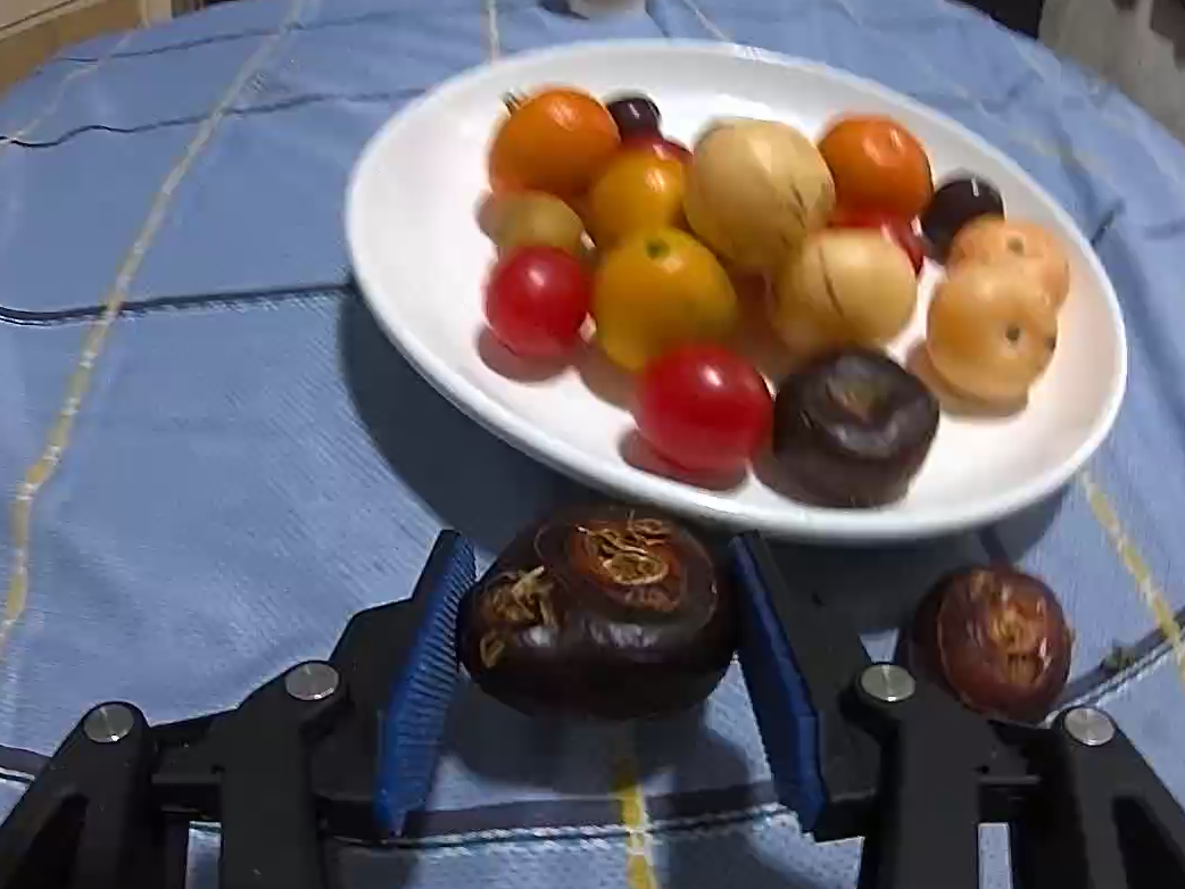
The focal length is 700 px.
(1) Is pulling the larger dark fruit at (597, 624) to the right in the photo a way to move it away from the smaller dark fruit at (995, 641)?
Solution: no
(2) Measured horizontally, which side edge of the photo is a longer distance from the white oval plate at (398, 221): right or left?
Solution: right
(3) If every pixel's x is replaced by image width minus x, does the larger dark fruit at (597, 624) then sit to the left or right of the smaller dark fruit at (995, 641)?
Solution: right
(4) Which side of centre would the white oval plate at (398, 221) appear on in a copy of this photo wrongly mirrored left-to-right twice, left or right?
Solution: left
